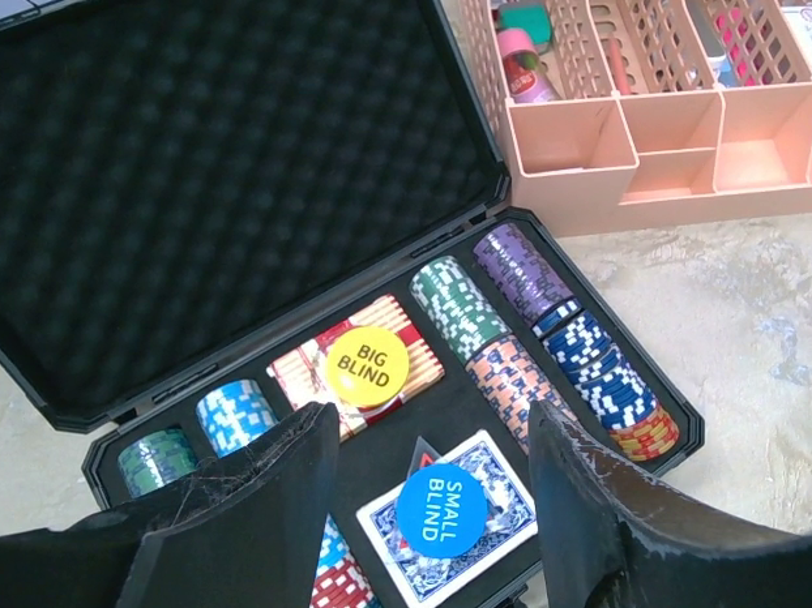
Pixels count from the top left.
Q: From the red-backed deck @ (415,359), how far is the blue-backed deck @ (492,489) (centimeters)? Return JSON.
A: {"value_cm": 9.1}
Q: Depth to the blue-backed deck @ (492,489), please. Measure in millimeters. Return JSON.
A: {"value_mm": 326}
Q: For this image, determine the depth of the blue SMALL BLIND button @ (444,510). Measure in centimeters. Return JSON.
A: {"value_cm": 30.5}
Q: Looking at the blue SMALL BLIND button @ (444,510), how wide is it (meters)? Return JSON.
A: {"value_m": 0.050}
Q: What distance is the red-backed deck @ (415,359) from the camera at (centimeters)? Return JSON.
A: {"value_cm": 35.2}
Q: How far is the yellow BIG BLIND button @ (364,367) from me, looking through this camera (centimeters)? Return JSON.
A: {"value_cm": 33.4}
